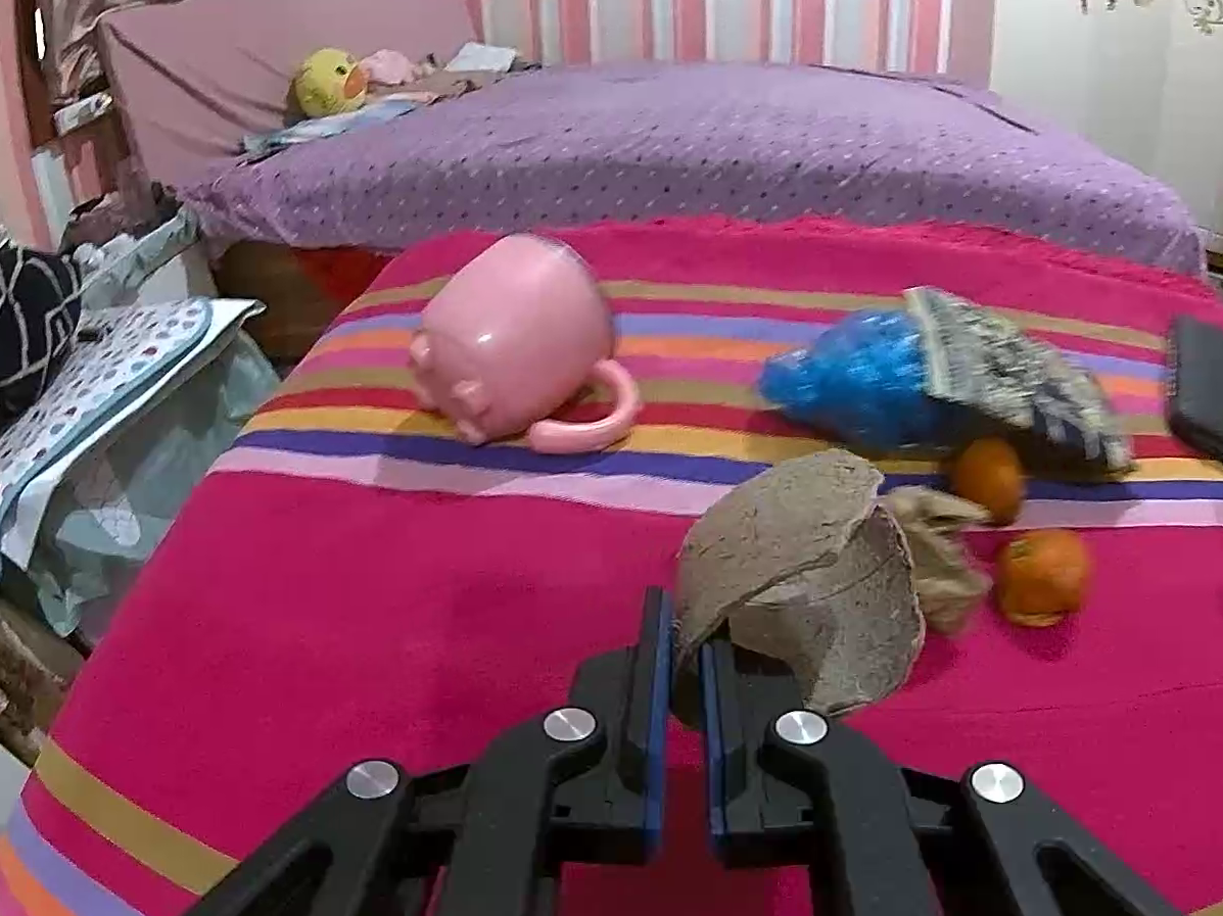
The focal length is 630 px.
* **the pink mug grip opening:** 85 mm
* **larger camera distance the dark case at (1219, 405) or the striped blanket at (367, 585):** The dark case
